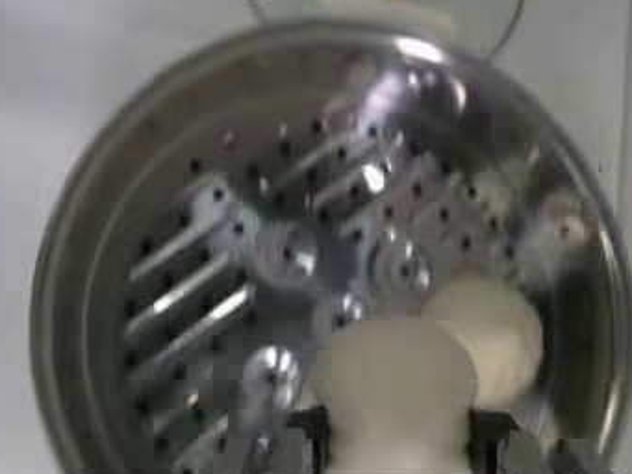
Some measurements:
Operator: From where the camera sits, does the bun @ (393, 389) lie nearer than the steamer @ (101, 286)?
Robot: Yes
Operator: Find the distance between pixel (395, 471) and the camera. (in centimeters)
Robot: About 20.2 centimetres
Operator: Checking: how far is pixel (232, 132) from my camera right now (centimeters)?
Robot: About 37.4 centimetres
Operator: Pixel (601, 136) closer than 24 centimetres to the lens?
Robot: No
